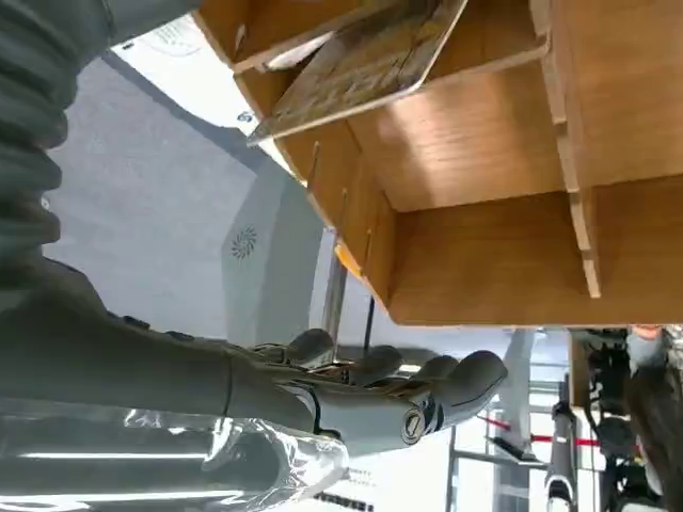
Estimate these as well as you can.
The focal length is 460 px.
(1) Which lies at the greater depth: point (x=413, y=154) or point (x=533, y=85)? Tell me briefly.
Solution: The more distant is point (x=413, y=154).
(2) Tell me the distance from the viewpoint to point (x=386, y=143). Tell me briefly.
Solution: I'd estimate 21.4 cm.
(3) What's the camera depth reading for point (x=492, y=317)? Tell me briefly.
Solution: 19.7 cm from the camera.
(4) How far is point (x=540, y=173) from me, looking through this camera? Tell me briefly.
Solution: Its depth is about 19.8 cm.
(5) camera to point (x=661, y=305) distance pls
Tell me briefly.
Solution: It's 16.2 cm away.
